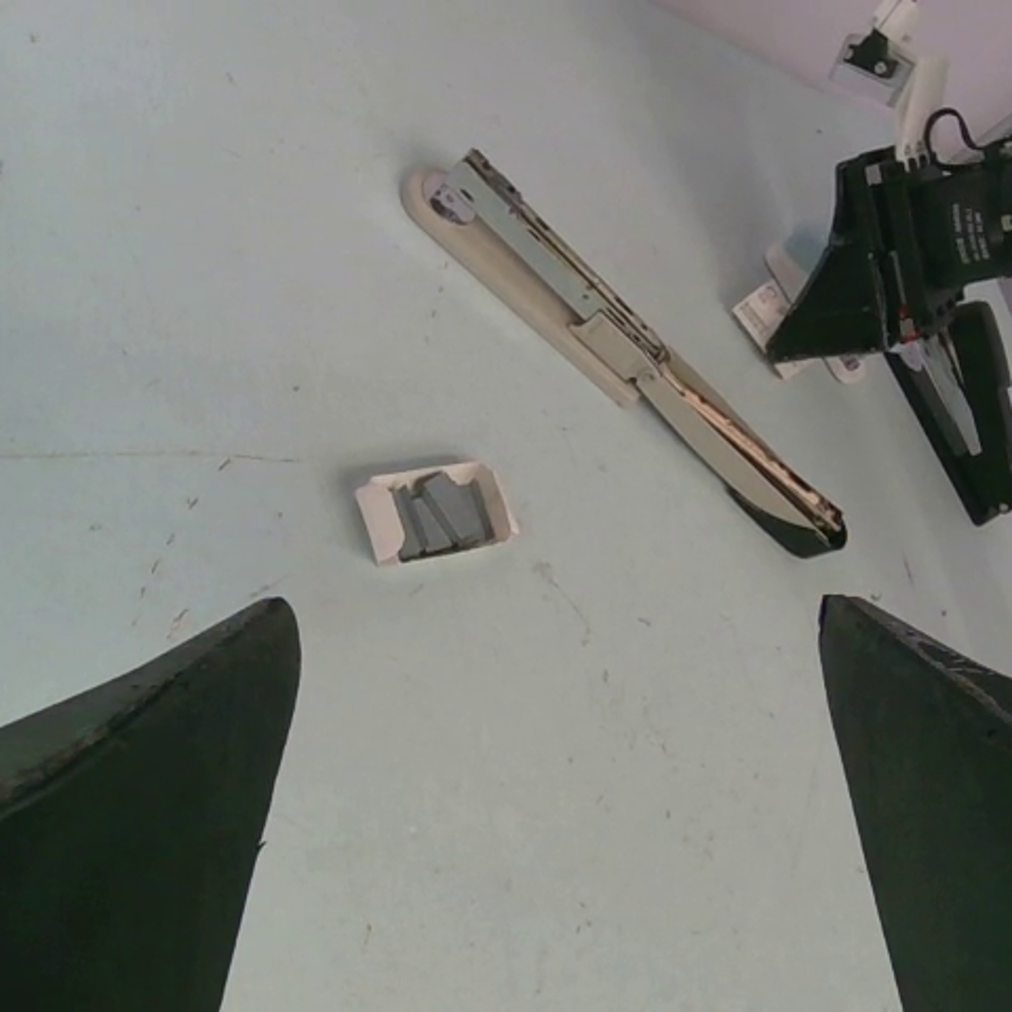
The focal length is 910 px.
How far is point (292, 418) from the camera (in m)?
0.34
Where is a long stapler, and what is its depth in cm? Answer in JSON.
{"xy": [466, 205], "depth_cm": 42.1}
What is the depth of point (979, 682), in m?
0.10
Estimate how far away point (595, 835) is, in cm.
35.3
